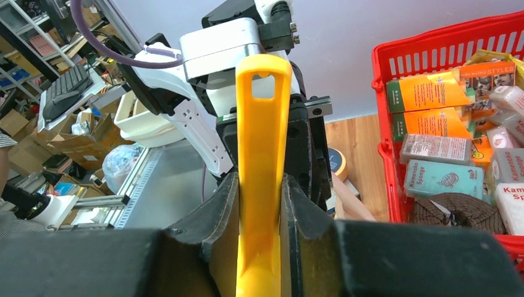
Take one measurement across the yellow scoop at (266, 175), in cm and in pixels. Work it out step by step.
Physical size: about 2.1 cm
Opposite edges: (238, 175), (283, 175)
Size in pixels = 283 - 238 = 45 px
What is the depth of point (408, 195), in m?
0.48
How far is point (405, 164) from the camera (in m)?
0.53
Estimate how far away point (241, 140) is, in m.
0.12
